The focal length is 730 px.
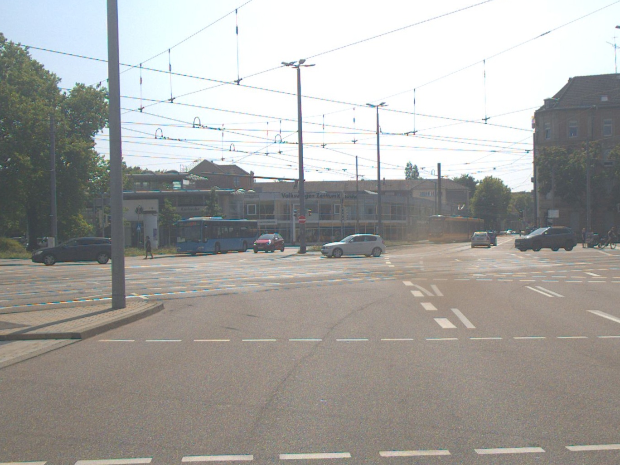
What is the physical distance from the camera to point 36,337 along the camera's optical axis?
35.3 ft

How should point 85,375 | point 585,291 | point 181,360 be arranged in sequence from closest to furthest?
1. point 85,375
2. point 181,360
3. point 585,291

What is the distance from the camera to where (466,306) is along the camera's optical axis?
52.1 feet

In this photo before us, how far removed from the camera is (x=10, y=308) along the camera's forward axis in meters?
16.0

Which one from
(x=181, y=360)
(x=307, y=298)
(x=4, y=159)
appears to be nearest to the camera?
(x=181, y=360)

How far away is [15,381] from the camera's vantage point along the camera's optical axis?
7875 millimetres

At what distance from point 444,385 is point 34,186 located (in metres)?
69.3

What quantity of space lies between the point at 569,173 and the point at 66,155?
52269 millimetres

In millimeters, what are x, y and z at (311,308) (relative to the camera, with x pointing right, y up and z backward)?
(24, -1539, -15627)

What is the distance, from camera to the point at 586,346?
10.2 meters

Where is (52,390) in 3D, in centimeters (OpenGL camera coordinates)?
(-255, -149, -740)

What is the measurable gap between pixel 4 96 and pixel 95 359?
6195 centimetres

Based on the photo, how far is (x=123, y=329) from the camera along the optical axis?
12217 mm

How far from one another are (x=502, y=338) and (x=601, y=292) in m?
9.21

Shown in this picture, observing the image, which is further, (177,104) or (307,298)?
(177,104)

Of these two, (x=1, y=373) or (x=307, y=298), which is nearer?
(x=1, y=373)

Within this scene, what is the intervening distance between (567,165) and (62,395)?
7652 centimetres

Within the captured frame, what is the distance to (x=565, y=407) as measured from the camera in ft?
21.1

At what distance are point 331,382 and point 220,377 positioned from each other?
48.5 inches

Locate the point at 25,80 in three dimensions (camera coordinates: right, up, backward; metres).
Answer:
(-26.75, 13.62, -70.52)

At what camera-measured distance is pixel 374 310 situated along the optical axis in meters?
15.3

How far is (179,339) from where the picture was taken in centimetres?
1104

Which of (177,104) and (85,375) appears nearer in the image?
(85,375)
